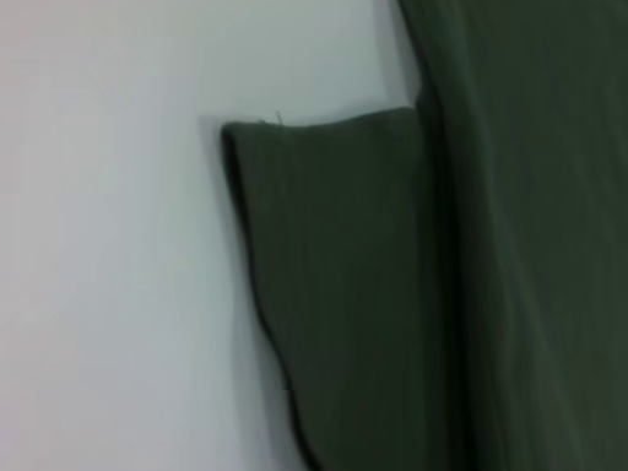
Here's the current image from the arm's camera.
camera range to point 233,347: 19.6 cm
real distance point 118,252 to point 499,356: 11.9 cm
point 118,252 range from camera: 18.6 cm
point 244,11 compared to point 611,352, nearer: point 244,11
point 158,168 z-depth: 20.2 cm
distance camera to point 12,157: 17.9 cm
